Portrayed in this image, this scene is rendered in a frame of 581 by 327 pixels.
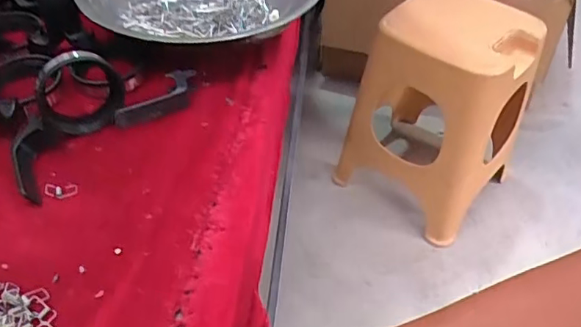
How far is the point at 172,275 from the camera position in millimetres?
386

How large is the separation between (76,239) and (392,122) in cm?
107.1

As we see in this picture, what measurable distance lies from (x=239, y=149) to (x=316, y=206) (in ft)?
2.59

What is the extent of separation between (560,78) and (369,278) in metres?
0.75

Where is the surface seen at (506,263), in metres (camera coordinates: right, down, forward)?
(0.483, 0.224, 1.234)

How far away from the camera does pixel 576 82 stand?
1451mm

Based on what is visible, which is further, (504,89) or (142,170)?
(504,89)

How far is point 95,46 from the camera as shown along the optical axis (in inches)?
21.82

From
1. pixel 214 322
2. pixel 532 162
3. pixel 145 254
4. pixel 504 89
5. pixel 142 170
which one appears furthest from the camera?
pixel 532 162

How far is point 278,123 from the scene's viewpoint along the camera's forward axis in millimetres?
524

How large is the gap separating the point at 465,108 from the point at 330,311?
48.5cm

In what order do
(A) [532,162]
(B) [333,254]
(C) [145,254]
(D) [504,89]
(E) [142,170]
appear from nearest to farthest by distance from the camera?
1. (C) [145,254]
2. (E) [142,170]
3. (D) [504,89]
4. (B) [333,254]
5. (A) [532,162]

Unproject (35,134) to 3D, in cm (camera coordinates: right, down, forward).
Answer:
(-21.5, -2.4, 45.3)

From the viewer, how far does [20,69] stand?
517 millimetres

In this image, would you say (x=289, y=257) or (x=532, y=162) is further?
(x=532, y=162)

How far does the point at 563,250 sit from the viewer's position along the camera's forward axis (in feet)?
4.27

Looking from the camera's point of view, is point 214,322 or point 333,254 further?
point 333,254

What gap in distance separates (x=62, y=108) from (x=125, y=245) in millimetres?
184

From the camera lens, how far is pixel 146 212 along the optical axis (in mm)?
425

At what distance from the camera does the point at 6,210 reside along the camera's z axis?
0.41 metres

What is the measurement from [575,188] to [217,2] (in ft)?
3.73

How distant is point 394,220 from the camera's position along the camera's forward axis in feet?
3.95

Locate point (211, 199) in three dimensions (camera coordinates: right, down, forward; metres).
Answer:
(-0.064, 0.029, 0.435)
